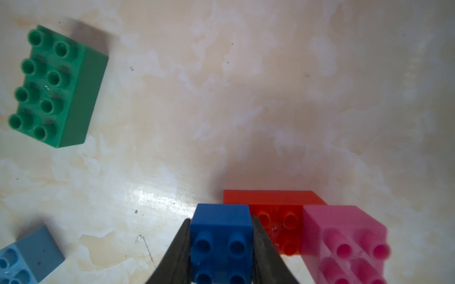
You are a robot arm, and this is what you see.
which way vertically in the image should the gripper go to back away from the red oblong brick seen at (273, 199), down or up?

down

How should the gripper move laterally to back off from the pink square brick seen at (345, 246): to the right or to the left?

left

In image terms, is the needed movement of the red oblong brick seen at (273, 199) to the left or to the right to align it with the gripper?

left

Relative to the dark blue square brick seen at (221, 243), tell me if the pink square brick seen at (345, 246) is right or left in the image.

right

